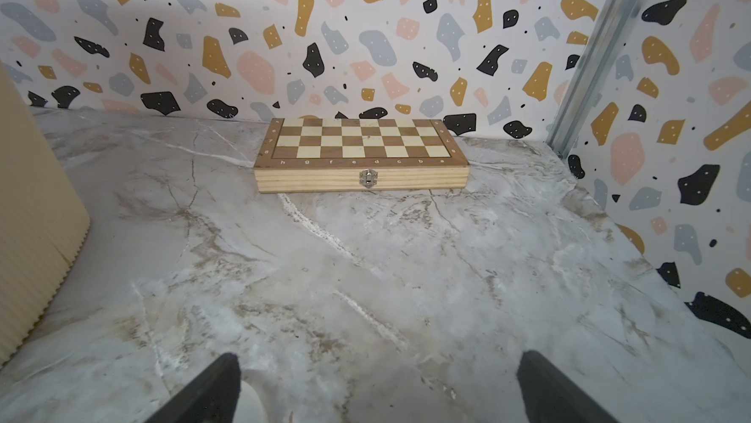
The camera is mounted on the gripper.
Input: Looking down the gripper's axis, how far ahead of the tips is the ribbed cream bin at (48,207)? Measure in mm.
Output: 127 mm
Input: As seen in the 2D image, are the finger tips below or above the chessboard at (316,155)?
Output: below
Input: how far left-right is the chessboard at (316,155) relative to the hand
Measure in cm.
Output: 7.4 cm to the left
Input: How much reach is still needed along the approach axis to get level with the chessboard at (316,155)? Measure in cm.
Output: 24.8 cm
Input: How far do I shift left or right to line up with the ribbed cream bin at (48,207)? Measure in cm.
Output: 25.3 cm to the left
